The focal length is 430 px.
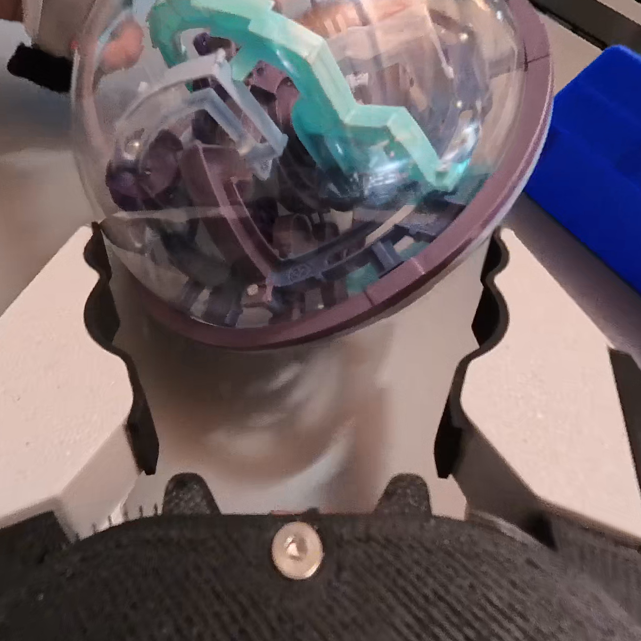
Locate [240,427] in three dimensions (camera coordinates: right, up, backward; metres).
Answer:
(-0.034, -0.041, -0.184)

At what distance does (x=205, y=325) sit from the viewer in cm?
11.9

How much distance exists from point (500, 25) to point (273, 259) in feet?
0.278

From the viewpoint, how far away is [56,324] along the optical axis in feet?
0.276

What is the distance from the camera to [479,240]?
108 millimetres

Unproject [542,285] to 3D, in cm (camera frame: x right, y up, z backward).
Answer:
(5.0, 1.0, -10.1)

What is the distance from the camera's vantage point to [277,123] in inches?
3.73

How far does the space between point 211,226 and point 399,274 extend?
48mm

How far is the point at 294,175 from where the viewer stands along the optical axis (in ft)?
0.323

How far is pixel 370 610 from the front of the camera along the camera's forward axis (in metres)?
0.051

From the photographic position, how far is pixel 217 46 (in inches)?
3.68

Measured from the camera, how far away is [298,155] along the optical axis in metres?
0.097

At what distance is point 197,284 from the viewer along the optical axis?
113mm

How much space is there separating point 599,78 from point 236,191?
0.713 feet

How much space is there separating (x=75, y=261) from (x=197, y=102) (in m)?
0.049

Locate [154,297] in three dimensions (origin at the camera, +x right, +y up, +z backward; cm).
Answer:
(-5.2, 0.9, -13.0)
